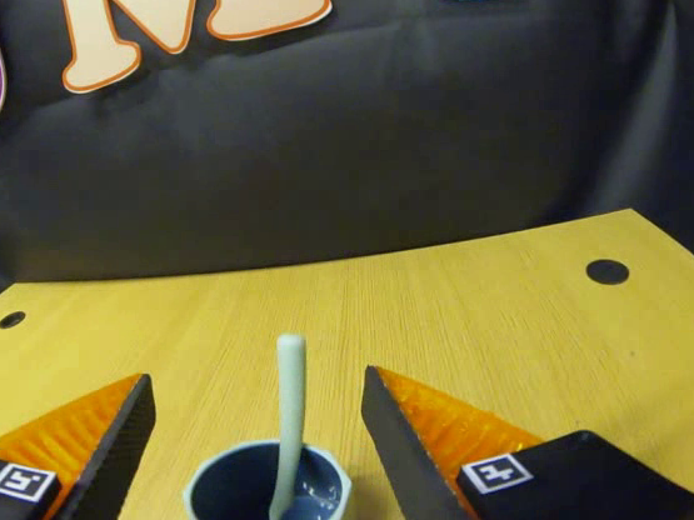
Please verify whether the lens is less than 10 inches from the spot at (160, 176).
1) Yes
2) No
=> 2
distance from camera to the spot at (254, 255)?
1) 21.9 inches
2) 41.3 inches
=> 1
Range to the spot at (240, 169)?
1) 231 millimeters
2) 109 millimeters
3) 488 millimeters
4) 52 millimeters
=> 3
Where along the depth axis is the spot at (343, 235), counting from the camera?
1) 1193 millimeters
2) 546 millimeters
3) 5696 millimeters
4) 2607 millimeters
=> 2
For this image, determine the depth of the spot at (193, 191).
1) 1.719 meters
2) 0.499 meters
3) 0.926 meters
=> 2
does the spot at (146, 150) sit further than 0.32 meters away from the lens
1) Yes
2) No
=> 1
